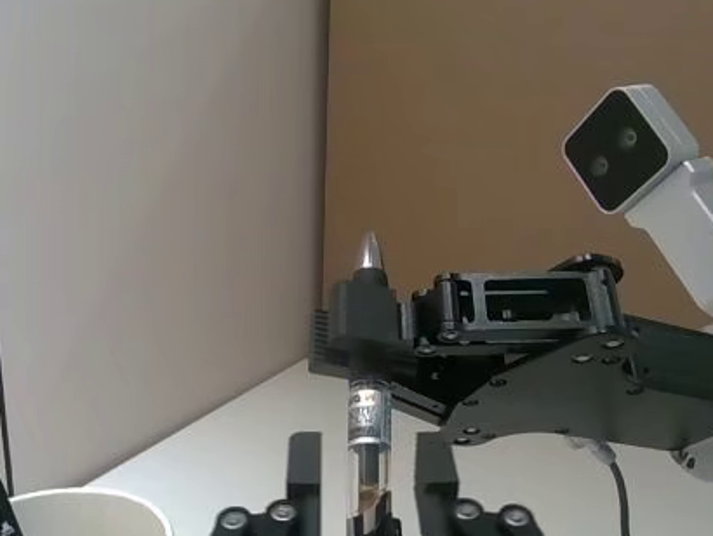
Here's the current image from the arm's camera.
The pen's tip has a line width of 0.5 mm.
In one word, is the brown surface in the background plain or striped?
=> Plain
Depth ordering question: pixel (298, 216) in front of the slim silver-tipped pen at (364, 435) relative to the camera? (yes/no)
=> no
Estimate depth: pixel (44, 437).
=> In camera coordinates, pixel (44, 437) has a depth of 478 mm.
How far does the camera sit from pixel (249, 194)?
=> Seen from the camera, pixel (249, 194) lies at a depth of 702 mm.
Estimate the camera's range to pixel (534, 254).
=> The estimated depth of pixel (534, 254) from the camera is 727 mm.
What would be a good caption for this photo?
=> A black robot arm holds up a pen above a white surface.
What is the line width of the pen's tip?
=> 0.5 mm
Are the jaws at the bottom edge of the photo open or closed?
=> The jaws at the bottom edge are open.
